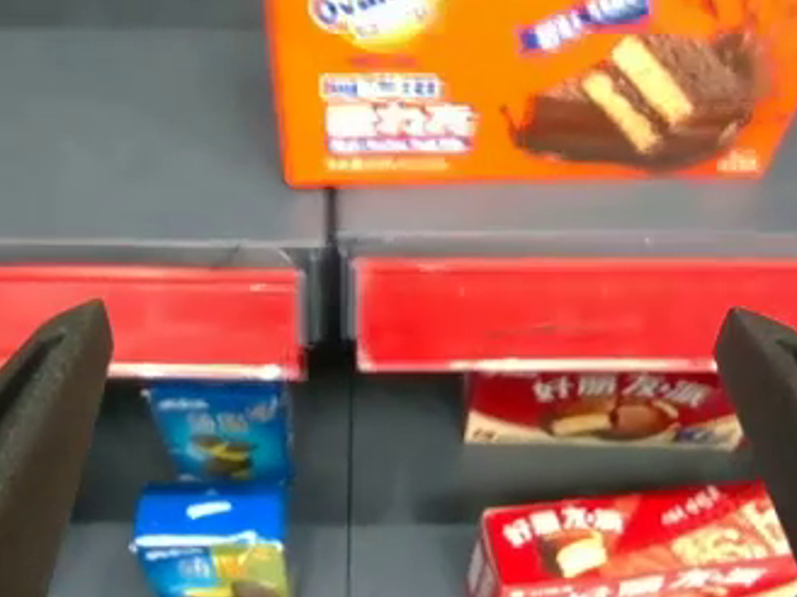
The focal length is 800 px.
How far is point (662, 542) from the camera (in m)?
0.526
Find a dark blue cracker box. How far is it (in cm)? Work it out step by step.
Position in the image: (207, 544)
Opposite edges: (132, 549), (283, 549)
Size in pixels = 283 - 132 = 151 px
True size ~ 9.4 cm
Depth = focal length * true size / size in pixels = 800 * 9.4 / 151 = 49.8 cm
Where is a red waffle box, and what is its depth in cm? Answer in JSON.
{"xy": [596, 564], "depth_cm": 51.7}
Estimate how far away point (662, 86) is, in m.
0.258
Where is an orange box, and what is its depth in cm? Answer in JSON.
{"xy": [504, 47], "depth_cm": 24.6}
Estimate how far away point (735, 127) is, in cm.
27.1
